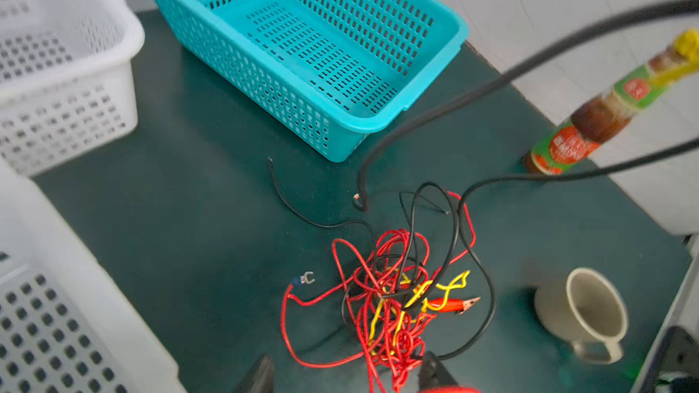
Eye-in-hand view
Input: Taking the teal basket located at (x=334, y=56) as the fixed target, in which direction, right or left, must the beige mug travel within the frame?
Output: left
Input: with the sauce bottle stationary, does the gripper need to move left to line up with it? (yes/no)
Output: no
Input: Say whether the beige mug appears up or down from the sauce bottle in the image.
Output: down
